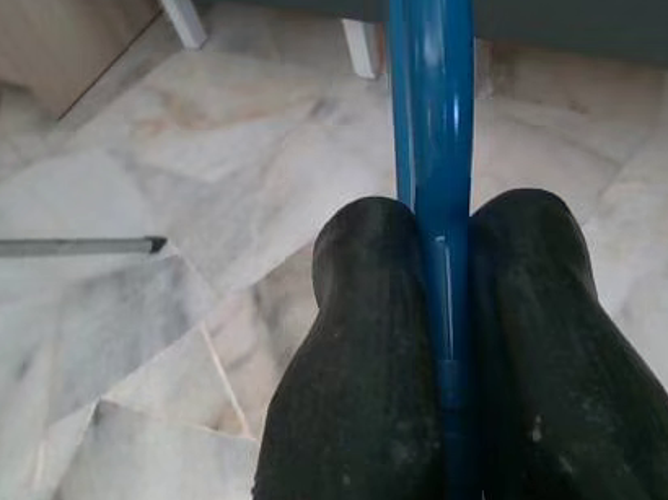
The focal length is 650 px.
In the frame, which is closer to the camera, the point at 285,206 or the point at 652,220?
the point at 652,220

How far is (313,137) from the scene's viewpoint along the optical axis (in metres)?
1.08

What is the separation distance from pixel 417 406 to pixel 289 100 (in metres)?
1.11

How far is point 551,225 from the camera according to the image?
83 mm

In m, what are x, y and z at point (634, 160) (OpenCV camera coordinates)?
(0.441, -0.130, 0.917)

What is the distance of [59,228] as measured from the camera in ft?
3.57

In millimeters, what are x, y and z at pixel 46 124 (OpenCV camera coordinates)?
(-526, -232, 1238)

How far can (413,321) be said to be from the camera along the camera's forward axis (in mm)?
71

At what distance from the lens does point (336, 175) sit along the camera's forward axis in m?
1.02

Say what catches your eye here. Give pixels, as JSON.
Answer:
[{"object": "blue hanger", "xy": [426, 57]}]

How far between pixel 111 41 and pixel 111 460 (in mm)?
795

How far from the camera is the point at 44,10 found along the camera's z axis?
114.5 cm

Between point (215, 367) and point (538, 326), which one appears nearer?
point (538, 326)

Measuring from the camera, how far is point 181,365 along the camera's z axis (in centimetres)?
90.5

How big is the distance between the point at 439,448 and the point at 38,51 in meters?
1.27

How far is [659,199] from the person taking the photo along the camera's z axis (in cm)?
87.4

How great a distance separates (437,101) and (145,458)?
84.5cm

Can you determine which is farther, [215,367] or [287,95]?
[287,95]
